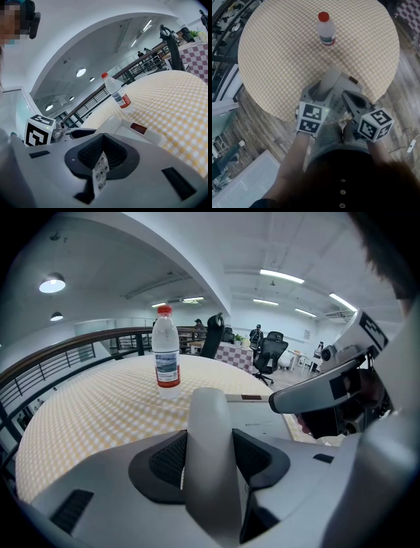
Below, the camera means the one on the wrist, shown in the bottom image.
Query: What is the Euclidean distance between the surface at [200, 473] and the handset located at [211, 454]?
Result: 2.1 centimetres.
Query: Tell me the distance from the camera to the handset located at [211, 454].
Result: 7.6 centimetres.
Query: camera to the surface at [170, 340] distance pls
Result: 19.6 centimetres.
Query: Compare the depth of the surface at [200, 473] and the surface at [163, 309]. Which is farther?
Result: The surface at [163, 309].
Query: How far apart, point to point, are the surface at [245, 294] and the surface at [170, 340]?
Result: 611.3 centimetres.
